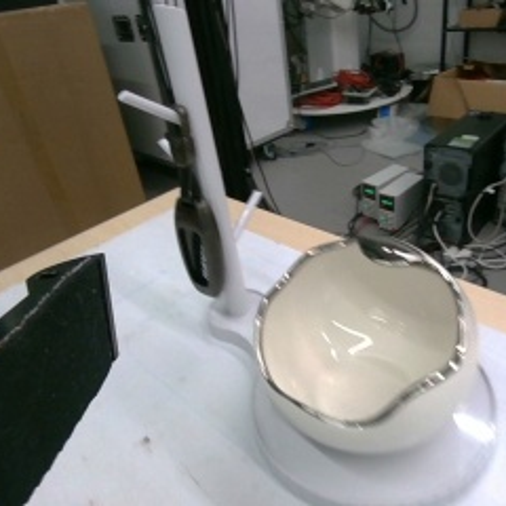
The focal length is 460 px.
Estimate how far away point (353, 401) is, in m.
0.298
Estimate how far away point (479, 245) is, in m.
1.593
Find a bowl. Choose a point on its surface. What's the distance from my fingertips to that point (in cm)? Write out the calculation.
Where the fingertips would meet: pixel (318, 279), depth ~ 11.2 cm
Bowl: pixel (367, 332), depth ~ 32.8 cm
Ahead = object depth - fingertip depth = 32.8 - 11.2 = 21.6 cm
Right of the fingertips ~ 5.3 cm
Down from the fingertips ~ 5.1 cm
Distance = sqrt(ahead**2 + right**2 + down**2) = sqrt(21.6**2 + 5.3**2 + 5.1**2) = 22.8 cm
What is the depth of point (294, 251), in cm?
51.3
